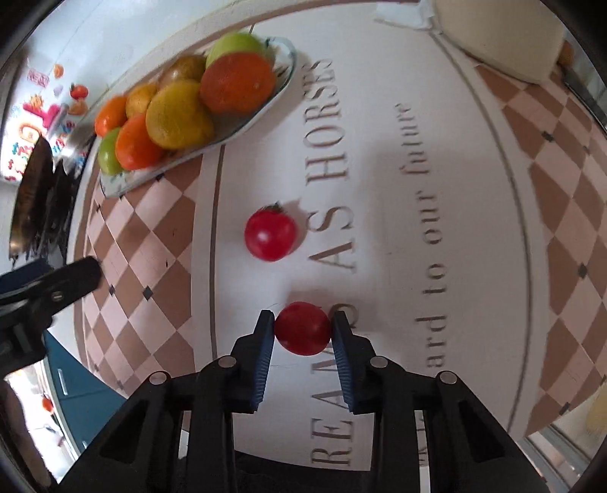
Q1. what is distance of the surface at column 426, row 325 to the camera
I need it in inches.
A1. About 4.7 inches.

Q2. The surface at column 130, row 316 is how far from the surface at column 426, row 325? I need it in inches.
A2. Best guess: 10.5 inches.

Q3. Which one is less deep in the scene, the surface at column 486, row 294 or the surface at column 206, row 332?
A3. The surface at column 486, row 294, by the look of it.

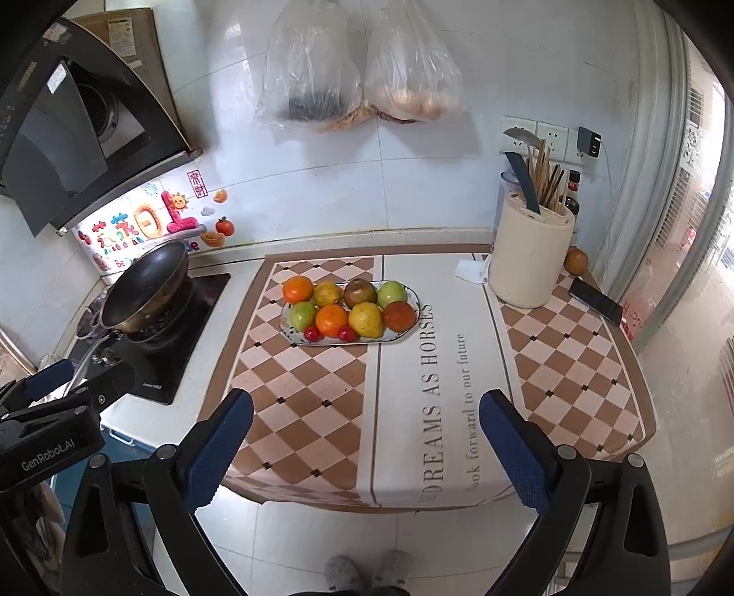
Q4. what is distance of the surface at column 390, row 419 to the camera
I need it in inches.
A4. About 16.7 inches.

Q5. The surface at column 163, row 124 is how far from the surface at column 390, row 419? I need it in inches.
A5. Best guess: 28.3 inches.

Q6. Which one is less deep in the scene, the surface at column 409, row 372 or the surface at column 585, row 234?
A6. The surface at column 409, row 372, by the look of it.

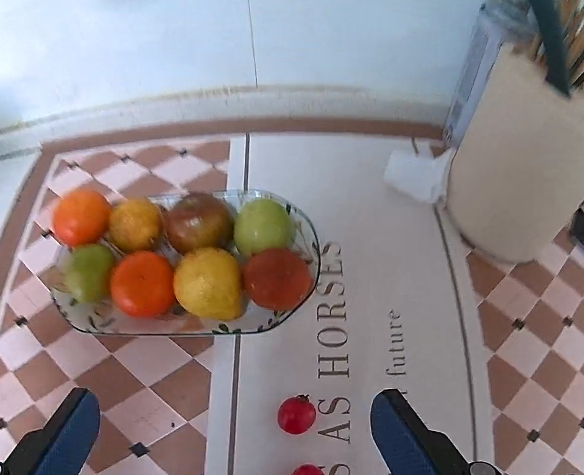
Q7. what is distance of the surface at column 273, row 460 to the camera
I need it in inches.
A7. About 10.9 inches.

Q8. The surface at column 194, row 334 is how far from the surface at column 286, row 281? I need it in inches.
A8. Best guess: 3.7 inches.

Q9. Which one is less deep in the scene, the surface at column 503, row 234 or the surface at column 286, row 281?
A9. The surface at column 286, row 281, by the look of it.

